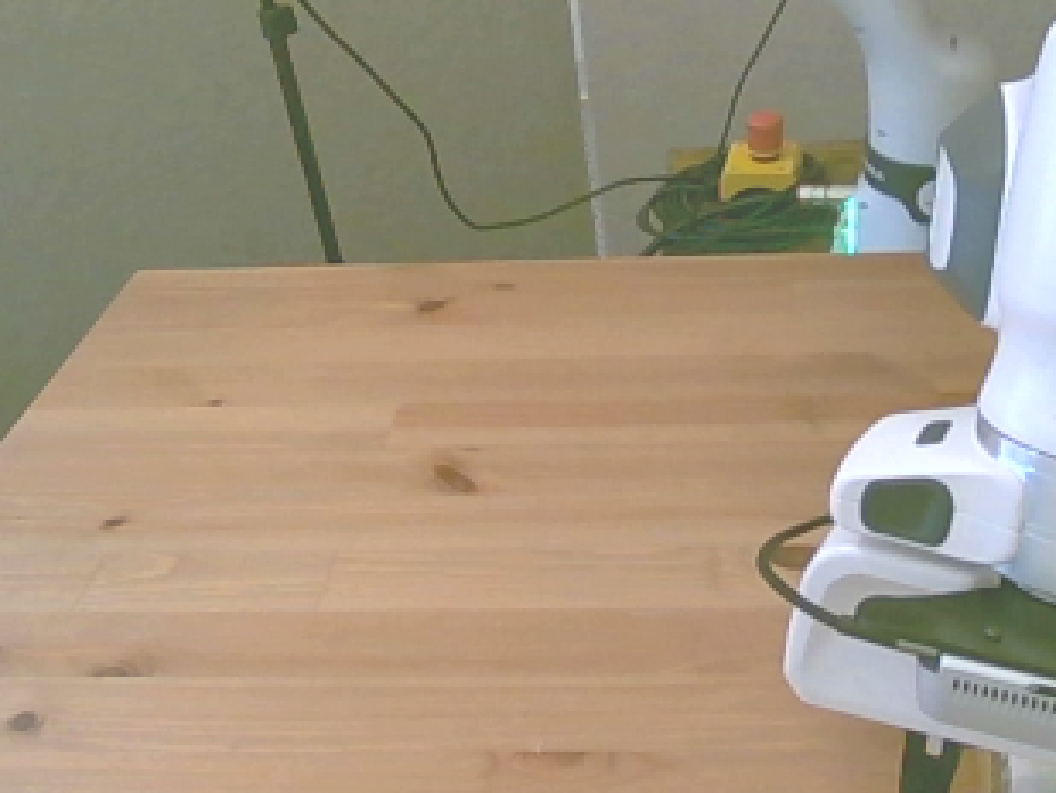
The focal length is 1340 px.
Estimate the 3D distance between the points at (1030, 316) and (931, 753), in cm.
17.9
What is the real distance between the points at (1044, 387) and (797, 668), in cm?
14.9
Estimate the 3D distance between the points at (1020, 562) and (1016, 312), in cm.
8.0
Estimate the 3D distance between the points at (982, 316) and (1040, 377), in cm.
5.4
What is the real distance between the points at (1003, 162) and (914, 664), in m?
0.18
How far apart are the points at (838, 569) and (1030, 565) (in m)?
0.07
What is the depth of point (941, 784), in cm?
49.3
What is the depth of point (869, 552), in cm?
45.8
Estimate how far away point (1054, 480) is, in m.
0.41
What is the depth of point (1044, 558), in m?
0.42
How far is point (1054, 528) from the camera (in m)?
0.41
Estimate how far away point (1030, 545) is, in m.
0.42
